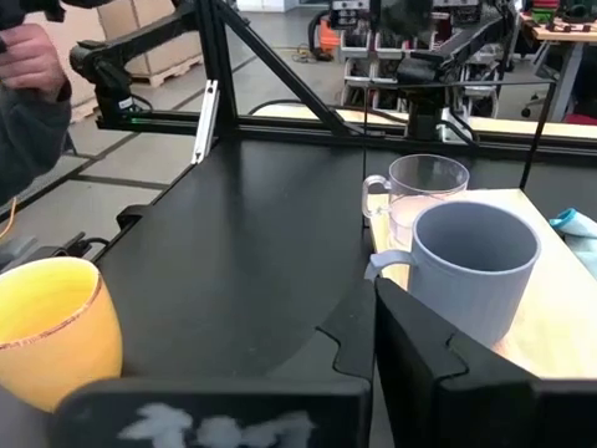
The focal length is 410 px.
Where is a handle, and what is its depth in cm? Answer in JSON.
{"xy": [389, 256], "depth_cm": 27.8}
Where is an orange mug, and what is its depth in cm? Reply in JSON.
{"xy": [36, 321], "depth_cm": 30.1}
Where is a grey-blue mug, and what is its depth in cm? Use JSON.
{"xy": [489, 259], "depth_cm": 31.2}
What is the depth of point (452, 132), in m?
0.69
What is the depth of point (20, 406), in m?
0.32
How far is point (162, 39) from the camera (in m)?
0.73
